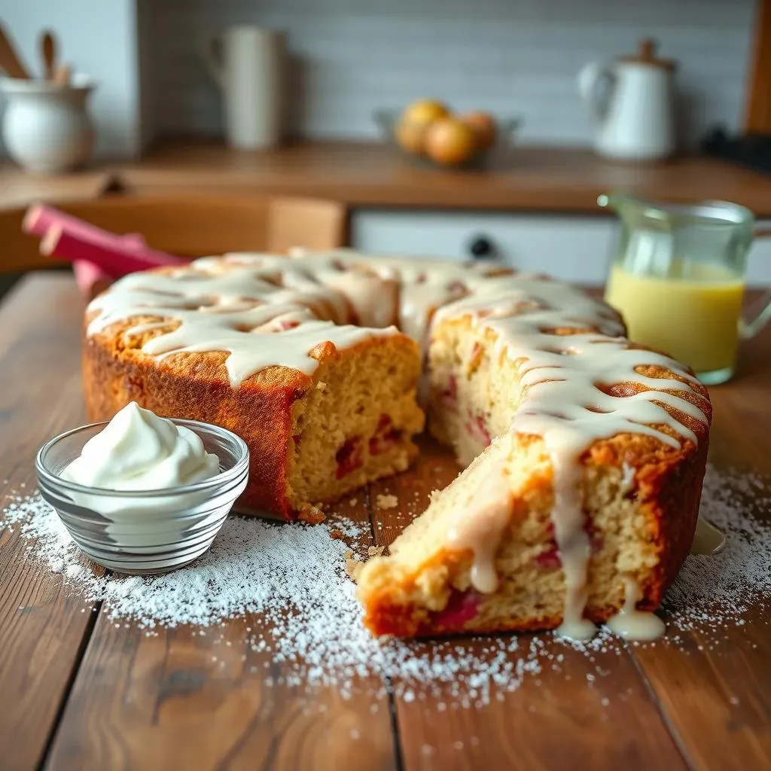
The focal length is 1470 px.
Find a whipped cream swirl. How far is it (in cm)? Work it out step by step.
Location: (141, 454)
Endpoints: (64, 470), (215, 455)
Span in pixels = √((215 - 64)² + (470 - 455)²) = 152 px
True span ≈ 6.6 cm
Distance = focal length · true span / span in pixels = 1470 · 6.6 / 152 = 63.8 cm
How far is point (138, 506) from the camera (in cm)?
61.8
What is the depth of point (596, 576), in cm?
62.6
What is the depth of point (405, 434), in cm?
75.2
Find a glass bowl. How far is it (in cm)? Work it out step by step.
Location: (144, 512)
Endpoints: (53, 507), (235, 500)
Span in pixels = √((235 - 53)² + (507 - 500)²) = 182 px
True span ≈ 7.8 cm
Distance = focal length · true span / span in pixels = 1470 · 7.8 / 182 = 63.0 cm
